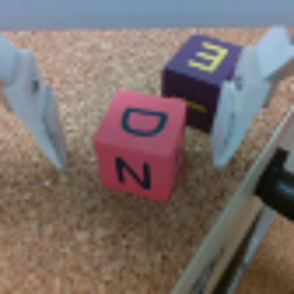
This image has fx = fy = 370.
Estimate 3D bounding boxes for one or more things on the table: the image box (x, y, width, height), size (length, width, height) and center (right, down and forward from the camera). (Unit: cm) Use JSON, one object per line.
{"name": "red letter block", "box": [94, 91, 92, 109], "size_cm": [3.5, 3.4, 3.7], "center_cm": [-0.1, 0.1, 17.6]}

